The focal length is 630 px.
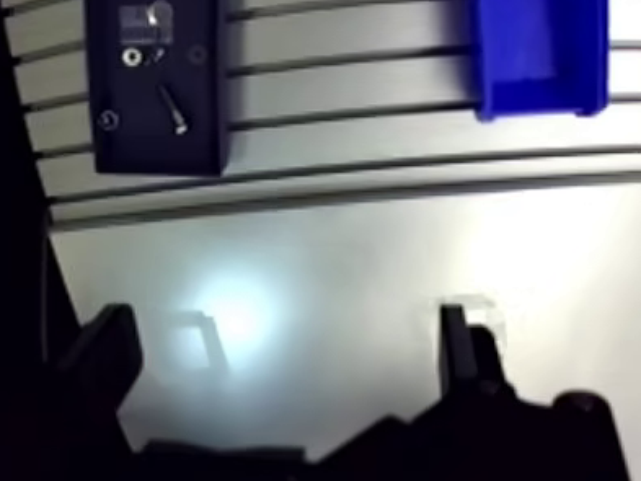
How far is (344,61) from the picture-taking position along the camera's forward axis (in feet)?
1.754

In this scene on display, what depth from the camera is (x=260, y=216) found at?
0.587m

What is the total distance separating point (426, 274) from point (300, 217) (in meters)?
0.133

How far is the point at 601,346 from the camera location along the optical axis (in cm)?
61.8

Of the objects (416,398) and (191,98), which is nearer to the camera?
(191,98)

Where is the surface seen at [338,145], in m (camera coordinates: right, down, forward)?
(0.016, -0.085, 0.561)

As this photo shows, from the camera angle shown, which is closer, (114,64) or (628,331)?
(114,64)

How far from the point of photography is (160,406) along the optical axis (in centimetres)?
70.4

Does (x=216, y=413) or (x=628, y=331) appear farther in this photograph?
(x=216, y=413)

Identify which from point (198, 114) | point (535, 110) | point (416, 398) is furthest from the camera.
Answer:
point (416, 398)

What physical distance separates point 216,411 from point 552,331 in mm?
386

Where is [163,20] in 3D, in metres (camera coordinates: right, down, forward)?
(-0.141, -0.192, 0.516)

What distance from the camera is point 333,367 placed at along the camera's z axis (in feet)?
2.150

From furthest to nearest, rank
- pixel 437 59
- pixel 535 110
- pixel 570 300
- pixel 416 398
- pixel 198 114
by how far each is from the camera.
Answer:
1. pixel 416 398
2. pixel 570 300
3. pixel 198 114
4. pixel 437 59
5. pixel 535 110

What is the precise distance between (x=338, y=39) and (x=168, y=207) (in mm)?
232

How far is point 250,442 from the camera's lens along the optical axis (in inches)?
28.19

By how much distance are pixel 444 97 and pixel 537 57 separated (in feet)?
0.295

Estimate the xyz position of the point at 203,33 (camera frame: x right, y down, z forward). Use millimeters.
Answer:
(-106, -180, 520)

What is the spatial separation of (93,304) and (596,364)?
21.72 inches

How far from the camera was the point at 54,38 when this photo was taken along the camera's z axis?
53.7cm

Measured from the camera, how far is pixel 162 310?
2.106ft

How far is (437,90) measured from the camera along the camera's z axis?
530 millimetres

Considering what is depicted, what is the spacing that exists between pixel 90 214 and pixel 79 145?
73 millimetres
